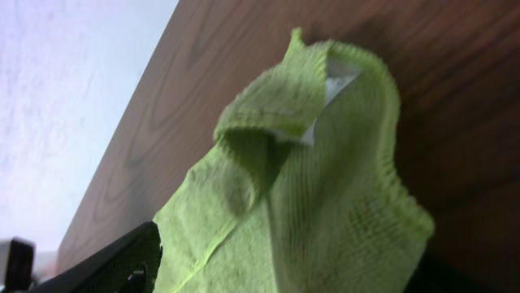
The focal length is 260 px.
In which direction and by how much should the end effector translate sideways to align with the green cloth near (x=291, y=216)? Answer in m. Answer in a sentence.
The horizontal offset in the image from the tool tip to the green cloth near (x=291, y=216) is 0.014 m to the right.
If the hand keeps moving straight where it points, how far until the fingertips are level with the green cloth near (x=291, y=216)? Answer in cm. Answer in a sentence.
Only counting the approach direction, the green cloth near (x=291, y=216) is forward of the fingertip plane by 1.5 cm.
